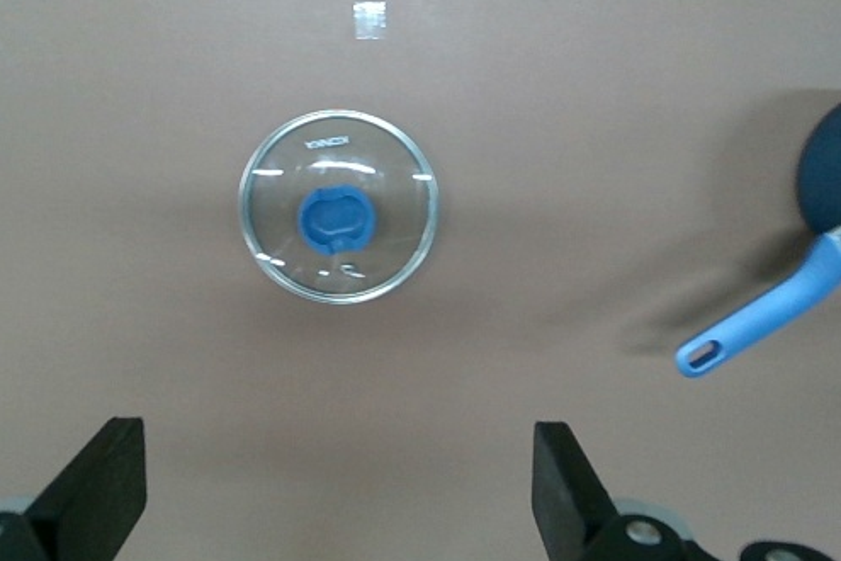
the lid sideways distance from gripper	26 mm to the left
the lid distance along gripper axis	363 mm
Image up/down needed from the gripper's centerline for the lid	Up
